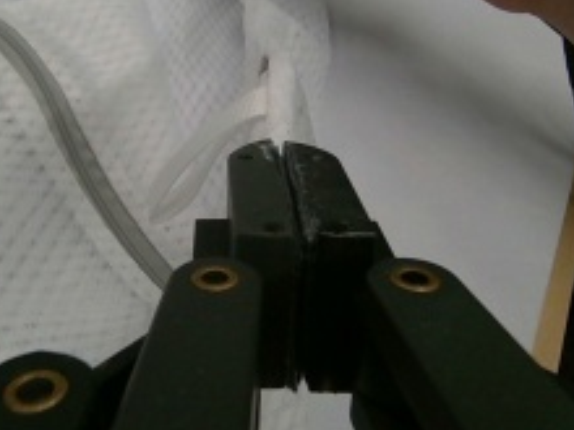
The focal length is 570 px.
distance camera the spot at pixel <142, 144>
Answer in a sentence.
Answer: The camera is 22.9 centimetres from the spot at pixel <142, 144>.
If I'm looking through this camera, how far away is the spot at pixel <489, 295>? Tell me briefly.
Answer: 29.7 centimetres.
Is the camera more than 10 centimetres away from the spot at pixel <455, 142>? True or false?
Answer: true
